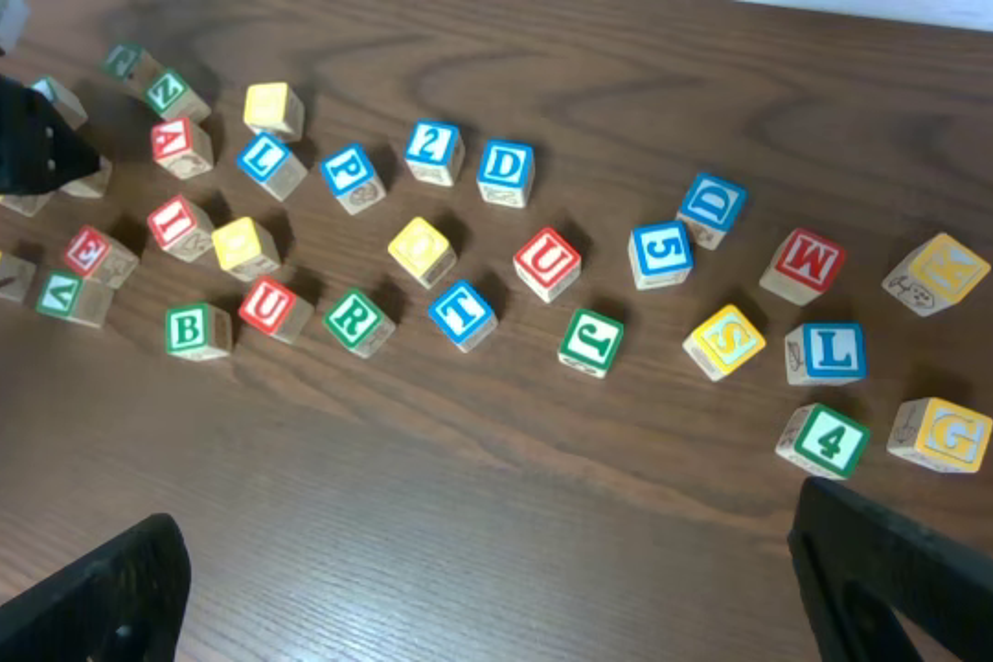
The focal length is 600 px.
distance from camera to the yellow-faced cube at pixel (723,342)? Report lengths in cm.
33.2
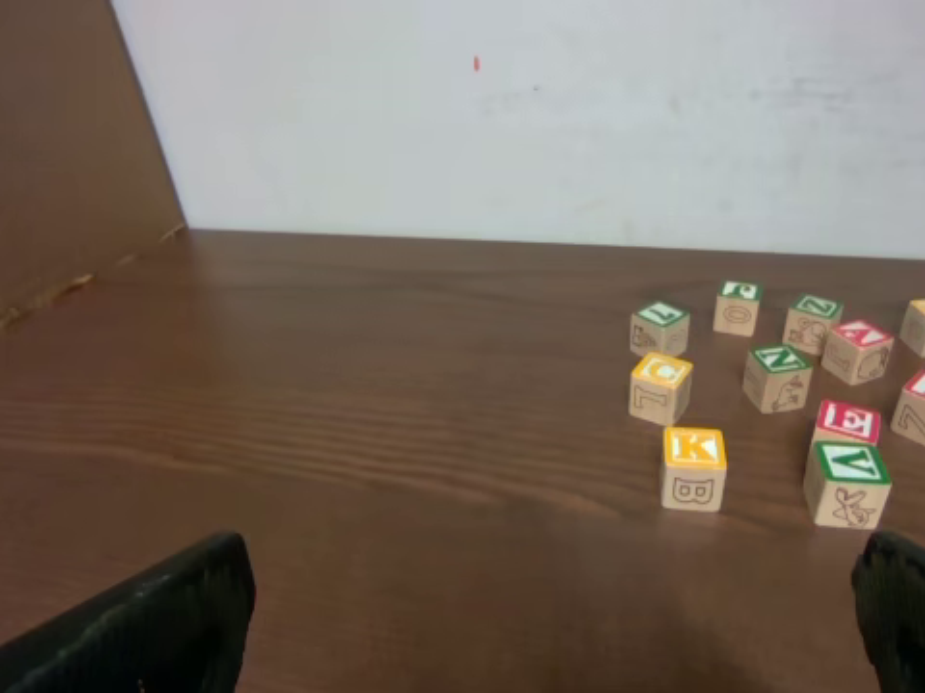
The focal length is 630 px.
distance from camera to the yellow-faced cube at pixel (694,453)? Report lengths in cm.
31.3
